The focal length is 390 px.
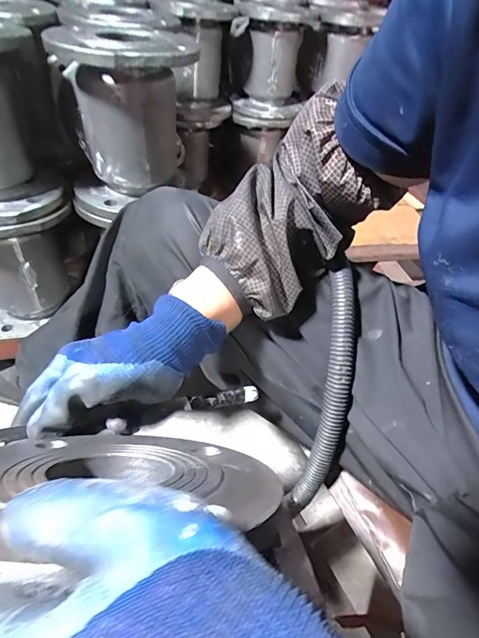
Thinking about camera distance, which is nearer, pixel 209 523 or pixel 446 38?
pixel 209 523

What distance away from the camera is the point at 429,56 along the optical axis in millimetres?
208

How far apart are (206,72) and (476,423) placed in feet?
2.771

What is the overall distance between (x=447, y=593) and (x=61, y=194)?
61.0 cm

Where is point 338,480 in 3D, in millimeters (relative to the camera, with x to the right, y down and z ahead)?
(101, 165, 397)

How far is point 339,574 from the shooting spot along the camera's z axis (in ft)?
1.747

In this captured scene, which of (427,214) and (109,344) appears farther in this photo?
(109,344)

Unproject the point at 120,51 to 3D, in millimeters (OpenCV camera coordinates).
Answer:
(-125, -282, 411)

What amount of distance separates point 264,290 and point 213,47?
0.709 meters

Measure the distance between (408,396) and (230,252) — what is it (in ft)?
0.620

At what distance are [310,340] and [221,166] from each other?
0.792 m

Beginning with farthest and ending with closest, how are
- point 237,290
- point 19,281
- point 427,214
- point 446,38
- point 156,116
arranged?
point 19,281
point 156,116
point 237,290
point 427,214
point 446,38

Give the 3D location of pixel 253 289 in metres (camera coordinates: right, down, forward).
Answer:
(0.011, -0.024, 0.314)

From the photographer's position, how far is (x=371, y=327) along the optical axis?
36.6cm

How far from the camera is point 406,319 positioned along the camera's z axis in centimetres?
37.2

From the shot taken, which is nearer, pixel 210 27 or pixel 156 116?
pixel 156 116

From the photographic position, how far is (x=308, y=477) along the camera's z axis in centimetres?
38.9

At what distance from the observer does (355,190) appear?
302 millimetres

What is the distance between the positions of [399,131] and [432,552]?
29.3 centimetres

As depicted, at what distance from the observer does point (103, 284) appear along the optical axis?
1.480ft

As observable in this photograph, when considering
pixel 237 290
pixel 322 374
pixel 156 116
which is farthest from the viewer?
pixel 156 116

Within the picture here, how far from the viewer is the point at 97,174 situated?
55.4 centimetres

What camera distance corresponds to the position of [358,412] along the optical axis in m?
0.347
